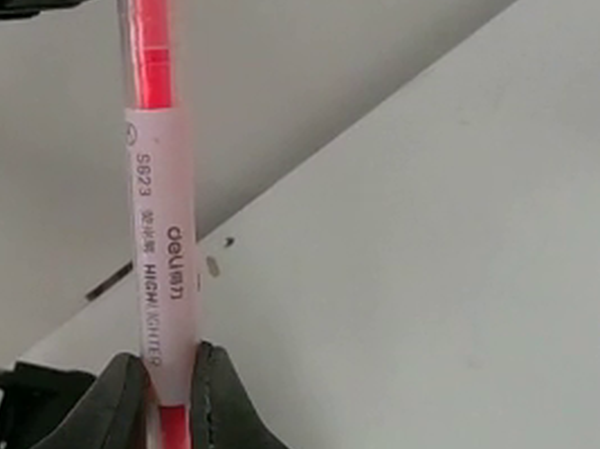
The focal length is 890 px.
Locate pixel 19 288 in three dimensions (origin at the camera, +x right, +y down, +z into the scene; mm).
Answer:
(-243, 55, 747)

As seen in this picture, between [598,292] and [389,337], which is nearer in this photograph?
[598,292]

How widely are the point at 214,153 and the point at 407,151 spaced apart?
0.17m

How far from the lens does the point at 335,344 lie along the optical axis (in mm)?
560

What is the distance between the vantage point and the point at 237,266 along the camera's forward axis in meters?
0.68

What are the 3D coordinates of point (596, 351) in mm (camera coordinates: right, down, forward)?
(144, 62, 449)

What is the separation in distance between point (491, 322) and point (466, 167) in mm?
136

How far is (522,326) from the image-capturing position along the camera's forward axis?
48.6 centimetres

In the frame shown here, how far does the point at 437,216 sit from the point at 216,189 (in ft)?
0.75

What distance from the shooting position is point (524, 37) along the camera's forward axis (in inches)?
25.94

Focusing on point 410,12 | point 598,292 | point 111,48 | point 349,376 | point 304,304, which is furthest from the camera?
point 410,12

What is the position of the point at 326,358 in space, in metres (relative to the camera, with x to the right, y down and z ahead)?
(0.016, 0.083, 0.556)

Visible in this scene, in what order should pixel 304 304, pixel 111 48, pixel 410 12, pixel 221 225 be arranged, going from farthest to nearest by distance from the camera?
pixel 221 225
pixel 410 12
pixel 111 48
pixel 304 304

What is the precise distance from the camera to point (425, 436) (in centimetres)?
47.3

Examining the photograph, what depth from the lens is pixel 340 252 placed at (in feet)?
2.02

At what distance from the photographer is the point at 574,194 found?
0.53 meters

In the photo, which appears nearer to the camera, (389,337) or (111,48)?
(389,337)

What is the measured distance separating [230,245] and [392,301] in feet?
0.62

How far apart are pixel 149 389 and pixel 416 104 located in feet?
1.92

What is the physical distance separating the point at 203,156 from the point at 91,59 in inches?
4.83

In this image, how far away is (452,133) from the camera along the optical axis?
2.078 feet

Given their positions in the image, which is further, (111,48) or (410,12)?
(410,12)

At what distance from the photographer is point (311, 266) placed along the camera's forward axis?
626mm
